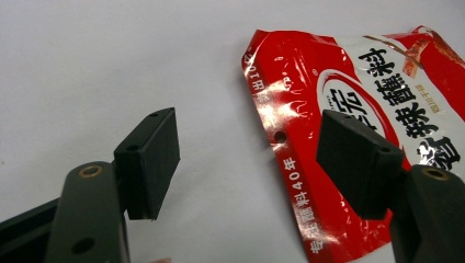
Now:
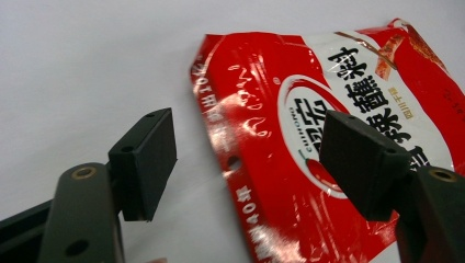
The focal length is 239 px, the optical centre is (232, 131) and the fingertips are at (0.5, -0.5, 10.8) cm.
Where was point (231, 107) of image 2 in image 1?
[277, 91]
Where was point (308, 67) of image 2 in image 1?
[341, 63]
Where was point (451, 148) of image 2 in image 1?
out of view
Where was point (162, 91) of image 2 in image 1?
[214, 78]
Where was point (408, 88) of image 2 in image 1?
[434, 85]
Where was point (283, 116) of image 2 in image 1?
[321, 102]
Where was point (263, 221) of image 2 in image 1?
[306, 189]
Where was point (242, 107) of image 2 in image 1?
[287, 92]
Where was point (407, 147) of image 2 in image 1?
[435, 137]
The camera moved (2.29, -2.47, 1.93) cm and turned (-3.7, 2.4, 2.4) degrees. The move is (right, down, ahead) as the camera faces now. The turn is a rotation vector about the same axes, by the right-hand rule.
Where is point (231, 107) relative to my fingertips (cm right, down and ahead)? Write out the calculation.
Match in image 1: (277, 91)
Lens distortion: small
Corrected for the turn = (277, 91) rotated by (3.7, -2.4, -2.4) degrees = (265, 74)
Parallax in x = 265 - 231 = 34 px
Pixels from centre = 265 - 232 = 33 px
Depth = (focal length * move right - pixels from centre * move ahead) / parallax = (239 * 2.29 - 33 * 1.93) / 34 = (547.31 - 63.69) / 34 = 483.62 / 34 = 14.2 cm
Right of the camera = (x - centre x) * depth / focal length = (231 - 232) * 14.2 / 239 = -0.1 cm
Down from the camera = (y - centre y) * depth / focal length = (107 - 131) * 14.2 / 239 = -1.4 cm
Offset = (right, down, depth) - fingertips = (-0.1, -1.4, 14.2) - (0.5, -0.5, 10.8) = (-0.6, -0.9, 3.4) cm
Would closing now pinch that exact spot? no
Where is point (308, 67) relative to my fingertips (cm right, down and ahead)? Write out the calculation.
Match in image 1: (341, 63)
Lens distortion: small
Corrected for the turn = (341, 63) rotated by (3.7, -2.4, -2.4) degrees = (328, 43)
Parallax in y = 43 - 67 = -24 px
Pixels from centre = 43 - 131 = -88 px
Depth = (focal length * move down - pixels from centre * move ahead) / parallax = (239 * (-2.47) - (-88) * 1.93) / (-24) = (-590.33 - (-169.84)) / (-24) = -420.49 / (-24) = 17.5 cm
Right of the camera = (x - centre x) * depth / focal length = (308 - 232) * 17.5 / 239 = 5.6 cm
Down from the camera = (y - centre y) * depth / focal length = (67 - 131) * 17.5 / 239 = -4.7 cm
Offset = (right, down, depth) - fingertips = (5.6, -4.7, 17.5) - (0.5, -0.5, 10.8) = (5.1, -4.2, 6.7) cm
Would closing now pinch that exact spot? no
